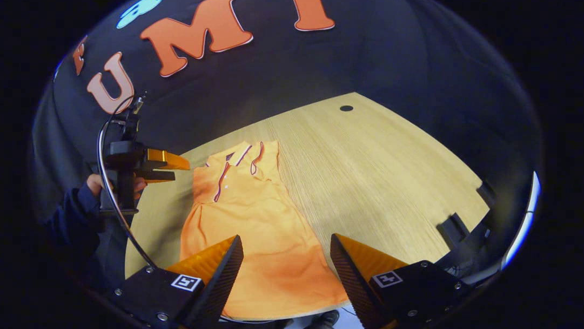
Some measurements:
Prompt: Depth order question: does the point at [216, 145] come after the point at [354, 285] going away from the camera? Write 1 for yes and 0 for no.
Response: 1

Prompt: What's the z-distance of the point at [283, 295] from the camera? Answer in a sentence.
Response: The depth is 21.4 cm.

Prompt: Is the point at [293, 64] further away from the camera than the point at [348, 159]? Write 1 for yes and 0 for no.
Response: 1

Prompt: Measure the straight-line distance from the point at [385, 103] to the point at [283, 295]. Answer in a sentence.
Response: It comes to 89.3 cm.

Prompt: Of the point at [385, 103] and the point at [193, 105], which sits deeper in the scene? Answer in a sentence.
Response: The point at [385, 103] is more distant.

